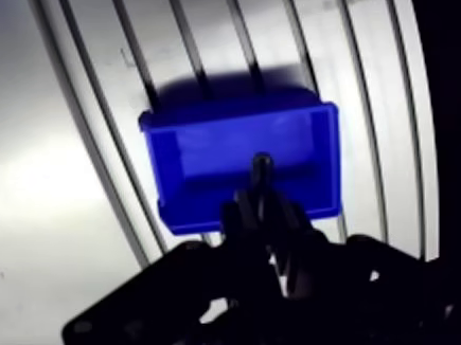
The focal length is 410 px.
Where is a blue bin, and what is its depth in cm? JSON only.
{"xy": [211, 174], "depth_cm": 41.2}
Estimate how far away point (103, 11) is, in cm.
35.9
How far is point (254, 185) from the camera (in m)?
0.172
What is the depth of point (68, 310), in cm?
48.9
